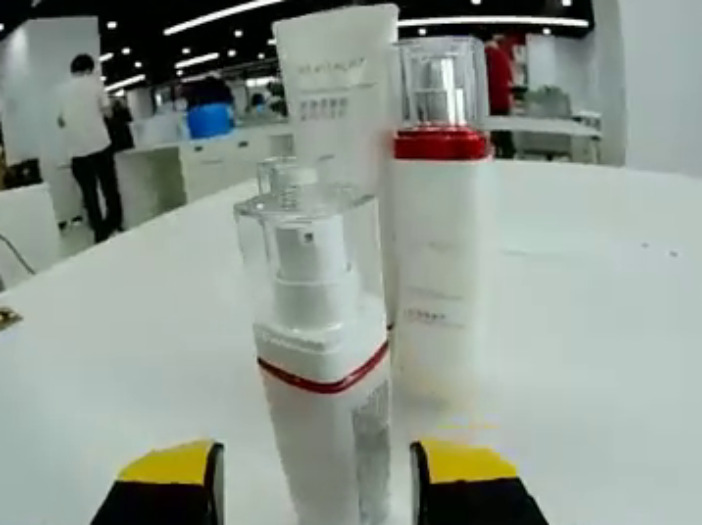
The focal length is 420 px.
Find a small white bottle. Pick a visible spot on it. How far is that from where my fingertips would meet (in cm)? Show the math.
Where the fingertips would meet: at (350, 434), depth ~ 12.8 cm
Small white bottle: at (304, 234), depth ~ 8.1 cm
Ahead = object depth - fingertip depth = 8.1 - 12.8 = -4.7 cm
Right of the fingertips ~ -1.3 cm
Down from the fingertips ~ -6.2 cm
Distance = sqrt(ahead**2 + right**2 + down**2) = sqrt((-4.7)**2 + (-1.3)**2 + (-6.2)**2) = 7.9 cm
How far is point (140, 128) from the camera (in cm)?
318.4
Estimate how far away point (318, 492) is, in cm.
11.1
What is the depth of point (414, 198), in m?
0.15
